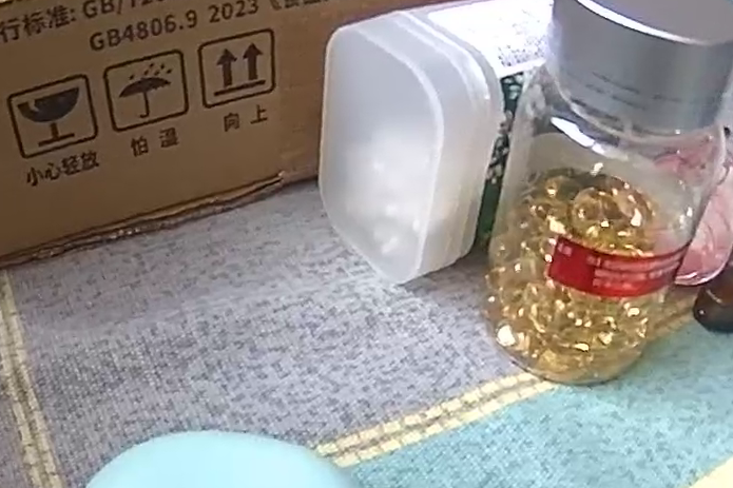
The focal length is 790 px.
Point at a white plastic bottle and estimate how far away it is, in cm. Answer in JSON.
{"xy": [423, 89], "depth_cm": 16.3}
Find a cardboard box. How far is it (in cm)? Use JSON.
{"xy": [77, 108], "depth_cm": 18.1}
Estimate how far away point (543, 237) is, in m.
0.160
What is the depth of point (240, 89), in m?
0.197
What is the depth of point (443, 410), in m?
0.176
